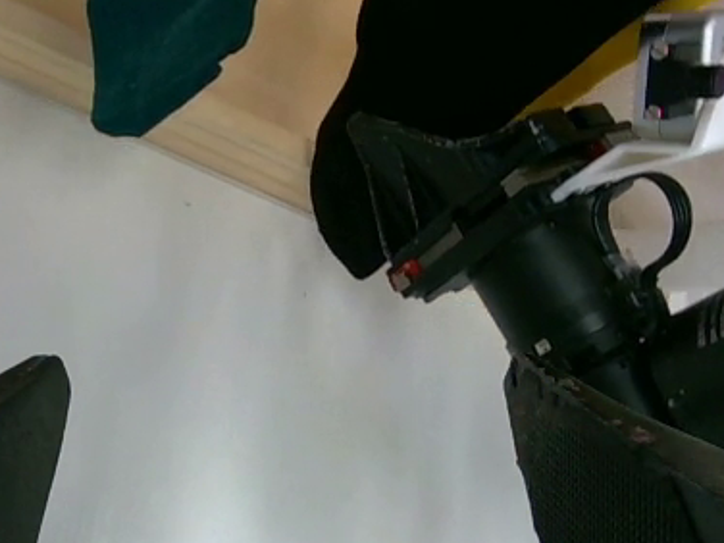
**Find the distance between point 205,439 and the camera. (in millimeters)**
393 millimeters

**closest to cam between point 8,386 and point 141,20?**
Point 8,386

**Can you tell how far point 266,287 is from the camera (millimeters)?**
438 millimeters

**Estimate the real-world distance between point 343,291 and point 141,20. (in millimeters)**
241 millimeters

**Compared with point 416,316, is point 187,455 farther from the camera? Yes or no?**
No

